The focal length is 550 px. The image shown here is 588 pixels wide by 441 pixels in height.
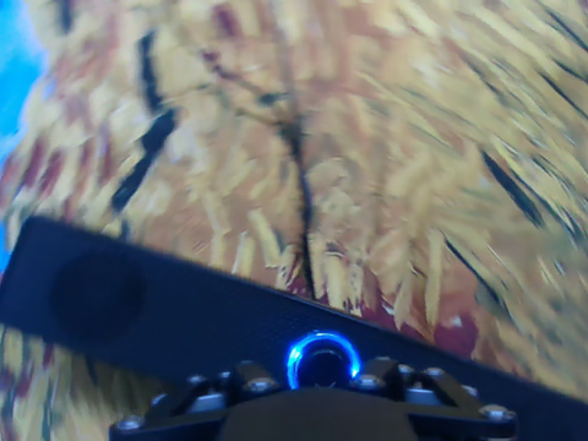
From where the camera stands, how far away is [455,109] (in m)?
0.352

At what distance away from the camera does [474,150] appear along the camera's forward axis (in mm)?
350

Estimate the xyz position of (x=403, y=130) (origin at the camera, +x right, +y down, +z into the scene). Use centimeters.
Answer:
(6.9, -5.7, 34.7)

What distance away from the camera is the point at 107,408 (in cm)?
31.2

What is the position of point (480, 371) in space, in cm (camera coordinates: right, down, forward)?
(9.2, 7.4, 26.8)

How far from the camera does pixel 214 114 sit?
13.23 inches

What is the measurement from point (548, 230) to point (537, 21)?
142mm

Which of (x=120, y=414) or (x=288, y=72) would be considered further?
(x=288, y=72)

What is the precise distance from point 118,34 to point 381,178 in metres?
0.180

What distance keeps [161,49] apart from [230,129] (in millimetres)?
63

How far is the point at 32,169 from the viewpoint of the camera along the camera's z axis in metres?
0.323

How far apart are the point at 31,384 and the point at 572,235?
0.333 meters

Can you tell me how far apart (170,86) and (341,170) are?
11.4cm

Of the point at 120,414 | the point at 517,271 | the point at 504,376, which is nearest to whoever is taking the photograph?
the point at 504,376

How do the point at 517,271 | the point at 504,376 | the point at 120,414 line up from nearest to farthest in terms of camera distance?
1. the point at 504,376
2. the point at 120,414
3. the point at 517,271

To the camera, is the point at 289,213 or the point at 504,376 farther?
the point at 289,213

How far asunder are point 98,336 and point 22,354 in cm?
7.8

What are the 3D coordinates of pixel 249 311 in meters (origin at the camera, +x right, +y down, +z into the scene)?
(-0.022, 0.044, 0.269)

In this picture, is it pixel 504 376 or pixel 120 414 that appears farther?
pixel 120 414

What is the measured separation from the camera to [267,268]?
1.078 feet

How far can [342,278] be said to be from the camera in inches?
13.07

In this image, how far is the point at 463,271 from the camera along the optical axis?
33.9 centimetres

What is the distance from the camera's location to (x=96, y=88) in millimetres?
332
